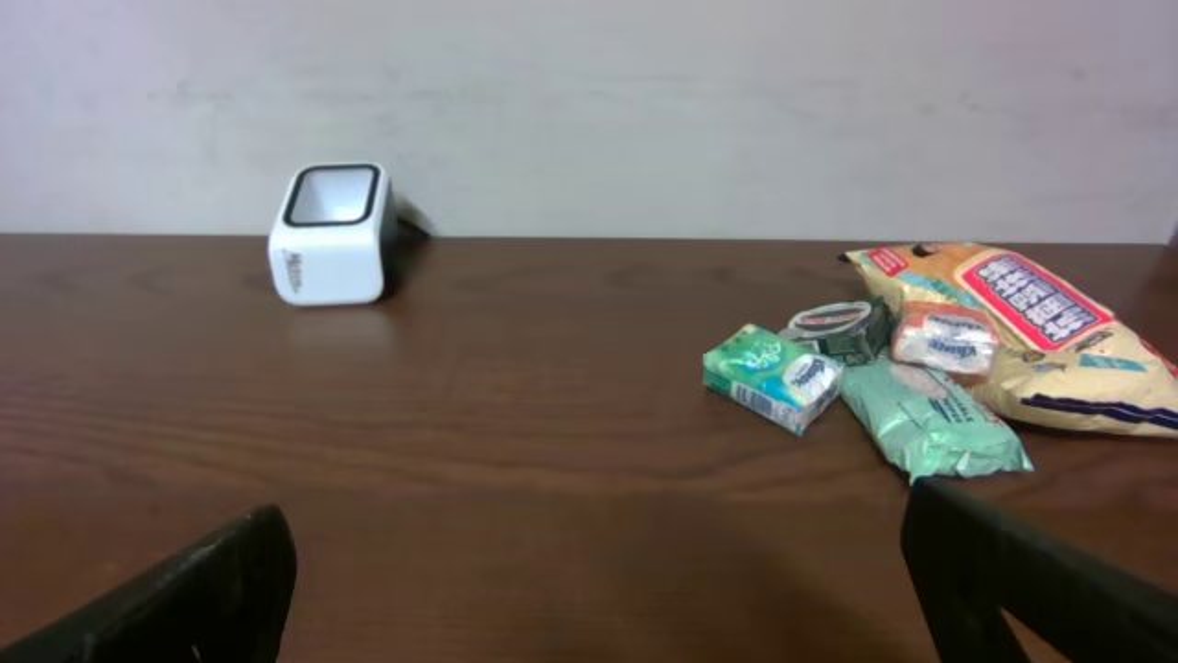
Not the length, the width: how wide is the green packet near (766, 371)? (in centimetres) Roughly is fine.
5 centimetres
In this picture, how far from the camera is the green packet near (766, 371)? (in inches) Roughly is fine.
15 inches
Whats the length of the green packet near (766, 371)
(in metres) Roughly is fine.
0.08 metres
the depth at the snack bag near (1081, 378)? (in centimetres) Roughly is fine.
32 centimetres
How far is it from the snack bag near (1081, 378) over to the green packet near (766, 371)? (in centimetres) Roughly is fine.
17 centimetres
